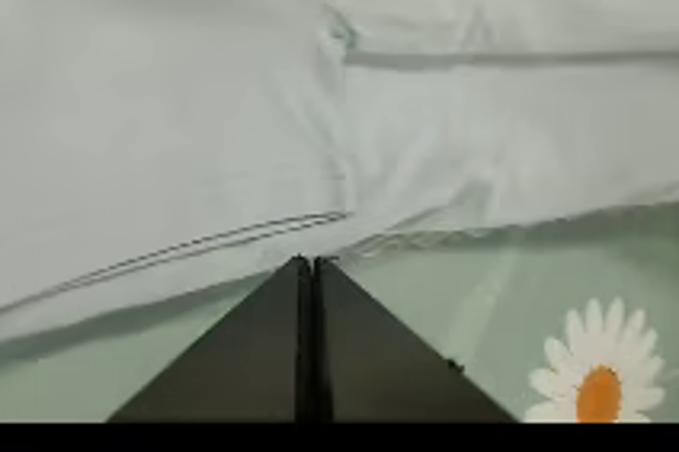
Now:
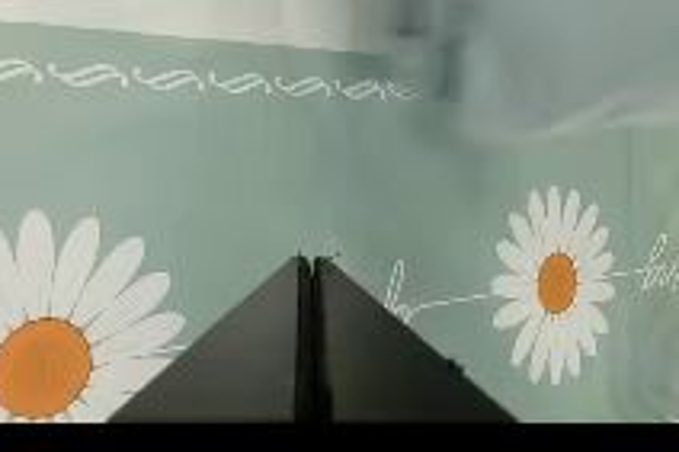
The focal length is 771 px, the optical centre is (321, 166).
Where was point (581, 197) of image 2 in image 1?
[625, 305]
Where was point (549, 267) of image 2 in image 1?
[589, 387]
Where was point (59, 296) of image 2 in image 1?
out of view
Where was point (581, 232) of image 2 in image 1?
[625, 341]
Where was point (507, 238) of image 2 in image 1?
[542, 365]
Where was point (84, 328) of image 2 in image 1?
out of view
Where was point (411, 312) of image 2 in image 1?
out of view
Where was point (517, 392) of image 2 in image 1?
out of view
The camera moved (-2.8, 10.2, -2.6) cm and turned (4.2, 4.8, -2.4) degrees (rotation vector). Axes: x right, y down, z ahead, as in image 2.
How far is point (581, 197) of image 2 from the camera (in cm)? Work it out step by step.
In image 1: (625, 305)
Lens distortion: small
With the camera's turn undone = (625, 305) rotated by (-4.2, -4.8, 2.4) degrees = (550, 371)
Shift in y = 371 - 197 = 174 px
Pixels from centre = 371 - 166 = 205 px
Depth = (focal length * move down - pixels from centre * move ahead) / shift = (771 * 10.2 - 205 * (-2.6)) / 174 = (7864.2 - (-533)) / 174 = 8397.2 / 174 = 48.3 cm
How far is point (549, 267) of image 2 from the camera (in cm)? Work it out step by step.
In image 1: (589, 387)
Lens distortion: small
With the camera's turn undone = (589, 387) rotated by (-4.2, -4.8, 2.4) degrees = (513, 453)
Shift in y = 453 - 267 = 186 px
Pixels from centre = 453 - 166 = 287 px
Depth = (focal length * move down - pixels from centre * move ahead) / shift = (771 * 10.2 - 287 * (-2.6)) / 186 = (7864.2 - (-746.2)) / 186 = 8610.4 / 186 = 46.3 cm
